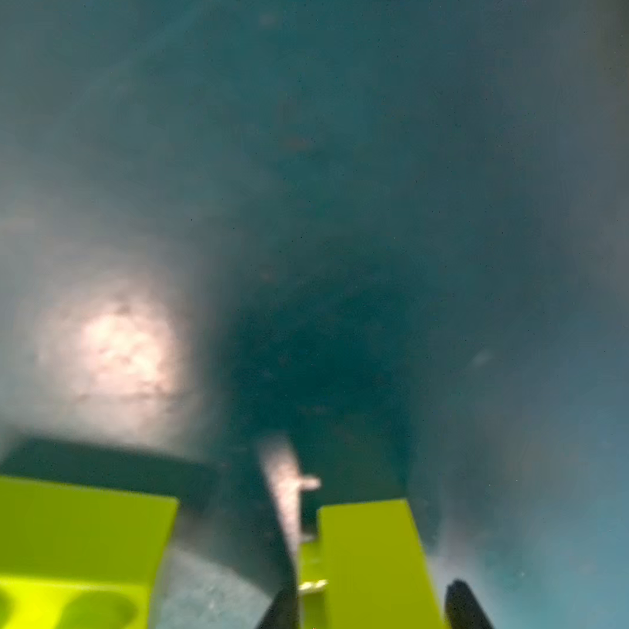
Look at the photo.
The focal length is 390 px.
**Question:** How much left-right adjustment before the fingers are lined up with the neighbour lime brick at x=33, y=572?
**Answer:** Around 1.9 in to the left.

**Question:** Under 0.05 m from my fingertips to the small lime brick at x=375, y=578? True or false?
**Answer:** true

